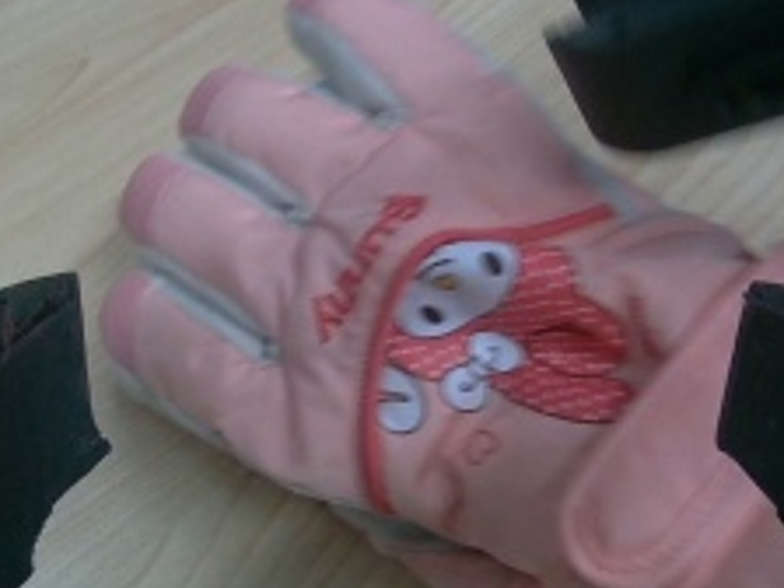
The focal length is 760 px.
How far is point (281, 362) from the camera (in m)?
0.155
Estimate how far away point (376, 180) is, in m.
0.153
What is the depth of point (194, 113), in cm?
19.2
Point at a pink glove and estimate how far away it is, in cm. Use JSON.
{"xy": [425, 316], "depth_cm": 14.4}
